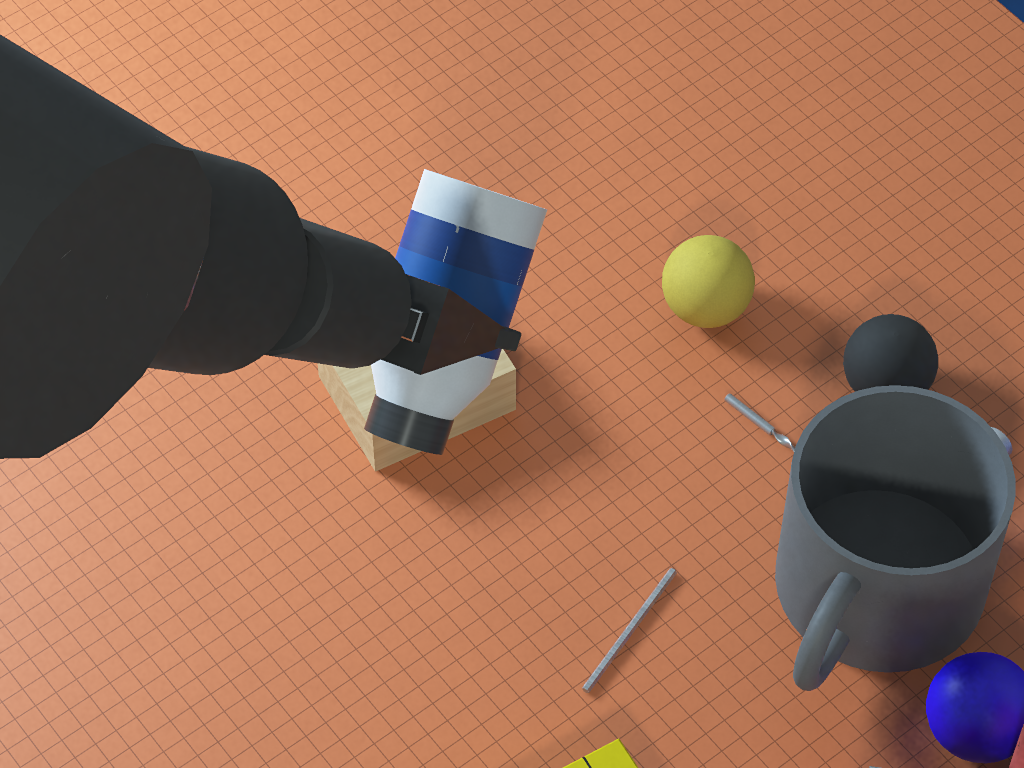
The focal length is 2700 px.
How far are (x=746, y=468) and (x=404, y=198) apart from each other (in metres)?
0.20

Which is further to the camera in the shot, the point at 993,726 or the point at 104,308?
the point at 993,726

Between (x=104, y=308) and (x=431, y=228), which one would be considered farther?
(x=431, y=228)

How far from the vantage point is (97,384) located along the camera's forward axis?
703 mm

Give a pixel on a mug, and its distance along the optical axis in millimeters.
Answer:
[892,511], 1114 millimeters

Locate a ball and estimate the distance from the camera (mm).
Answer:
[708,281], 1140 mm

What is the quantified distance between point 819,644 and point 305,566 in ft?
0.72

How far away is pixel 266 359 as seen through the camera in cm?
116.2

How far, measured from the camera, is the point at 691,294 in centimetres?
114.3

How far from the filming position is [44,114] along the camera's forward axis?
0.66 metres

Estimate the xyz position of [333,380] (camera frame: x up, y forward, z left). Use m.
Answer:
(0.001, 1.133, 0.075)

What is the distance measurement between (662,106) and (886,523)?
241 mm

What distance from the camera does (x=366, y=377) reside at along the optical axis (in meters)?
1.12

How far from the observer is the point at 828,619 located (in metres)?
1.01

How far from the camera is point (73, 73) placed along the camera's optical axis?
1.25 m

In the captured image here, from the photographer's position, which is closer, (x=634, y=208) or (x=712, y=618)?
(x=712, y=618)

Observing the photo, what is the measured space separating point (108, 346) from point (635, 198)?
54.3cm

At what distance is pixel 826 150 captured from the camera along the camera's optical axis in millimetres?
1226

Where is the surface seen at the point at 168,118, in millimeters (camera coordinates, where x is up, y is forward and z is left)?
(121, 1237, 157)
